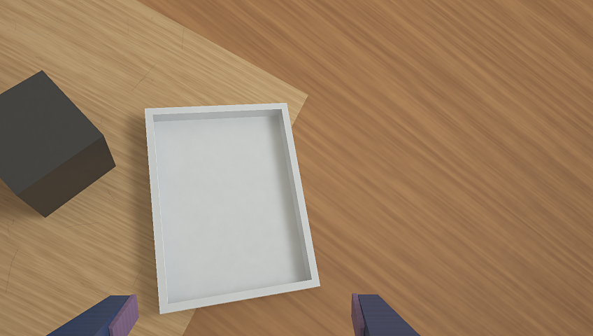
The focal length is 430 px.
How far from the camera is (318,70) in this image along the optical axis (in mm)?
303

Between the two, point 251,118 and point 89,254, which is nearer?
point 89,254

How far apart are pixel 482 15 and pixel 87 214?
34.0 cm

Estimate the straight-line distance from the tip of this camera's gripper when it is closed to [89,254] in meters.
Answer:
0.130

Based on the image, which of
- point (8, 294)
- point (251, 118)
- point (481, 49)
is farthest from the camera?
point (481, 49)

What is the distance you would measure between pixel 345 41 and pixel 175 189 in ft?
0.546

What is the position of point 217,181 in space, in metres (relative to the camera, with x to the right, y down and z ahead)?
(-0.047, 0.008, 0.254)

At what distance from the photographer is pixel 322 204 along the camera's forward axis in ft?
0.888

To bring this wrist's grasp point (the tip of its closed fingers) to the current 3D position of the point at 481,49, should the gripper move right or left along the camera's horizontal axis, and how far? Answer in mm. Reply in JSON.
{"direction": "right", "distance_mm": 169}

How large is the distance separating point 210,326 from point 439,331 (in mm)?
139

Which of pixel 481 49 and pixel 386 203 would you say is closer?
pixel 386 203

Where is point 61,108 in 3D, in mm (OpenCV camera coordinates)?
(-112, -28, 203)

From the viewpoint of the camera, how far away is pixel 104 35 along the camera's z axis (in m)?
0.270

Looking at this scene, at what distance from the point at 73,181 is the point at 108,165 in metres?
0.022

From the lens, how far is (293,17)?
1.028ft

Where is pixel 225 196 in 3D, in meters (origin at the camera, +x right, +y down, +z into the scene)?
(-0.042, 0.017, 0.252)

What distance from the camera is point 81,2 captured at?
0.897 ft

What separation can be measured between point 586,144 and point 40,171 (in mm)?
382

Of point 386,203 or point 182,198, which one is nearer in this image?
point 182,198

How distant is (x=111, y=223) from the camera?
0.769 ft

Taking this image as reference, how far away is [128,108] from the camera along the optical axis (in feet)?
0.847

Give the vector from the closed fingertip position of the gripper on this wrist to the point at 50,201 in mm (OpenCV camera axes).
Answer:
(-108, -27, 80)

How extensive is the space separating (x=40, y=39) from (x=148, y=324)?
18.0 centimetres

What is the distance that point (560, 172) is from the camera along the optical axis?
32.9cm

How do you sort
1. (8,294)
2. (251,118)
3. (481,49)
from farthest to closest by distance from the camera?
1. (481,49)
2. (251,118)
3. (8,294)

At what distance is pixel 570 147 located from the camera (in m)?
0.340
